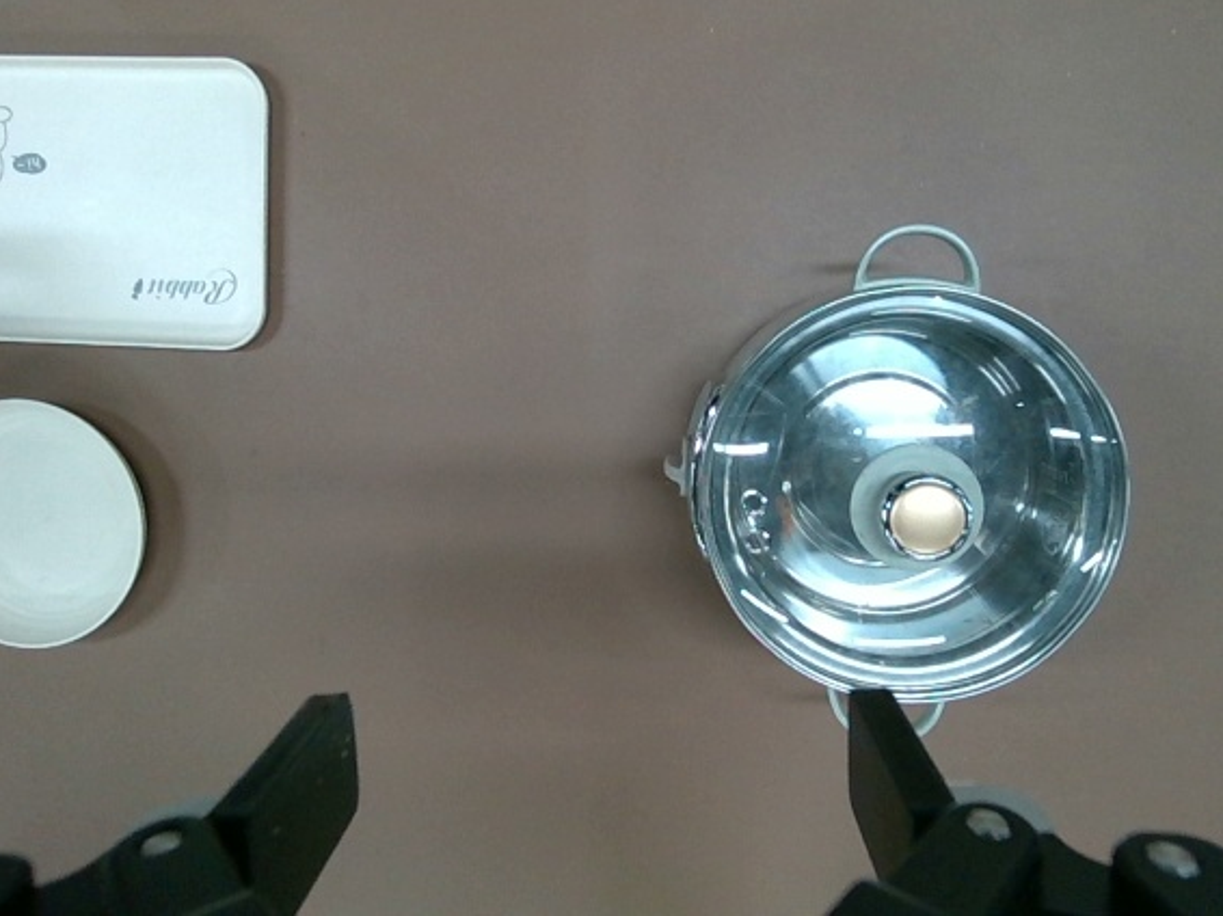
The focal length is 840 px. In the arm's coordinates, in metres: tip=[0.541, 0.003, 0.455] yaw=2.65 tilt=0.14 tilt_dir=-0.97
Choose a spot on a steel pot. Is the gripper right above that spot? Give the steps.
Steel pot: pixel (899, 474)
Spot straight below the gripper: (703, 470)
Offset right in the image ≈ 0.106 m
Offset up in the image ≈ 0.005 m
Image right, in the arm's axes = (cos(yaw), sin(yaw)) = (cos(2.65), sin(2.65)) = (-0.882, 0.472)
Image up, in the arm's axes = (-sin(yaw), cos(yaw)) = (-0.472, -0.882)
Move = offset right × image right + offset up × image up = 0.106 × (-0.882, 0.472) + 0.005 × (-0.472, -0.882) = (-0.096, 0.046) m
New position = tip + move = (0.541, 0.003) + (-0.096, 0.046) = (0.445, 0.049) m
Distance to move = √((-0.096)² + 0.046²) = 0.106 m
Lined up (within 0.02 m)? 0.106 ≥ 0.02, so no
